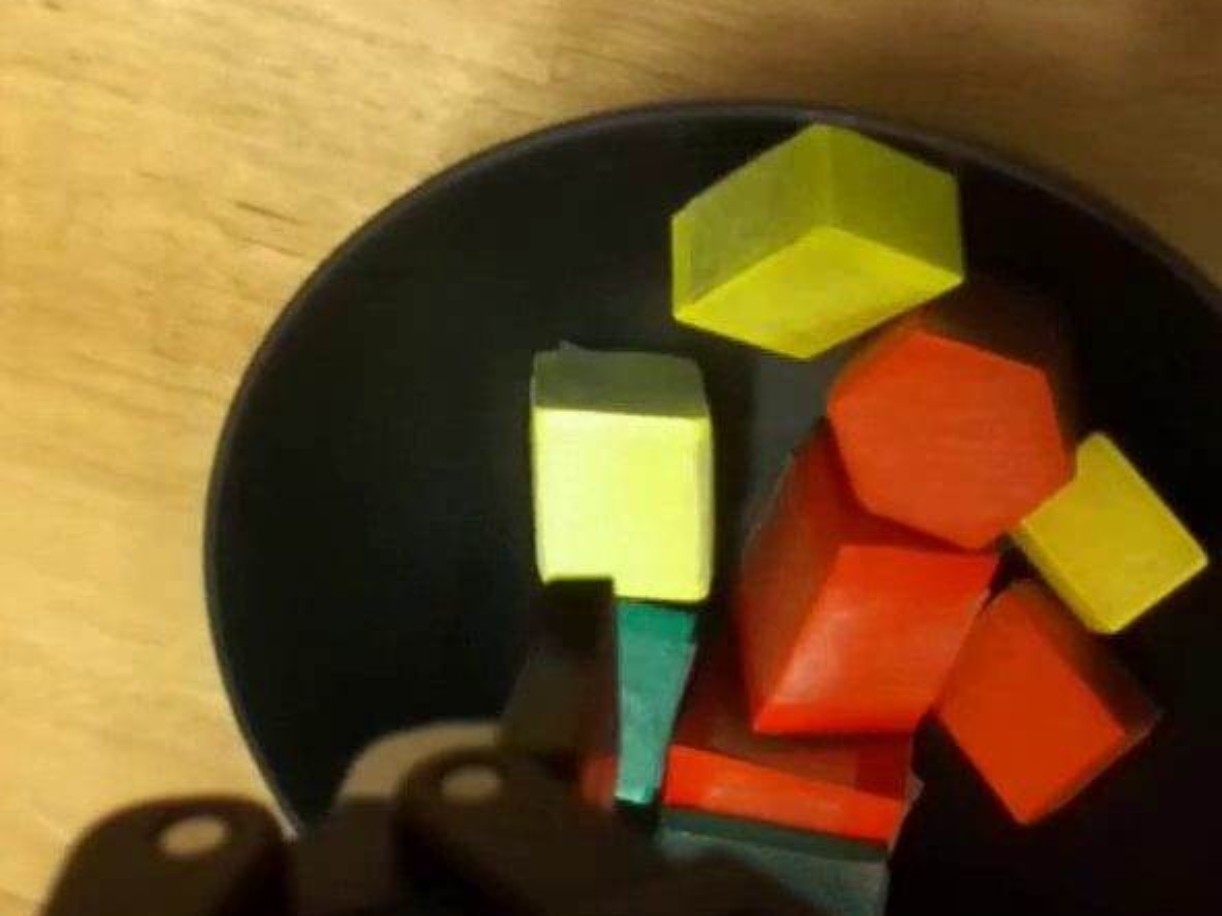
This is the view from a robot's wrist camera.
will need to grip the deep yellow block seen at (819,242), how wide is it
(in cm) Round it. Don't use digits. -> three centimetres
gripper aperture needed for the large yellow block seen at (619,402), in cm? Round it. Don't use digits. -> three centimetres
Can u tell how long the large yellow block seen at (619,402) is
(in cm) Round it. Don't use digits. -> four centimetres
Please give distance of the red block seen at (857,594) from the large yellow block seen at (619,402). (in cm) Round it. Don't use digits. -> five centimetres
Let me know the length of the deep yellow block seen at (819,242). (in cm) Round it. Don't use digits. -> five centimetres
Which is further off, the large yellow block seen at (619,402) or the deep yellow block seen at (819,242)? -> the large yellow block
